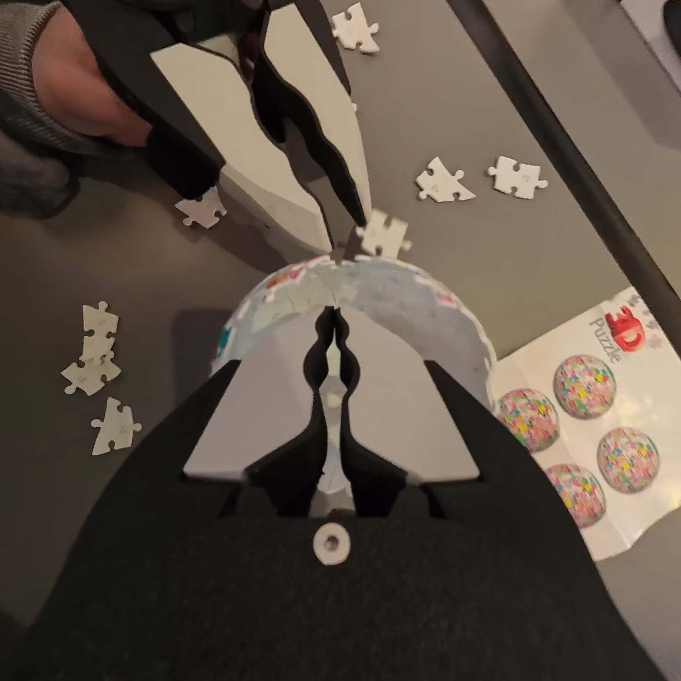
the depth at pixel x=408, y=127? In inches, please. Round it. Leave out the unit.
9
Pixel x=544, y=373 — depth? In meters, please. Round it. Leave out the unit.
0.22
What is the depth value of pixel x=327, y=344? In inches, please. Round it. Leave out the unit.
5
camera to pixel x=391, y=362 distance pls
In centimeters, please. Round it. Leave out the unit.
9
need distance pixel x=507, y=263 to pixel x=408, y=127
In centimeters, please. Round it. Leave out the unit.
12
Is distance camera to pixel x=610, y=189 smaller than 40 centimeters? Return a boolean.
true
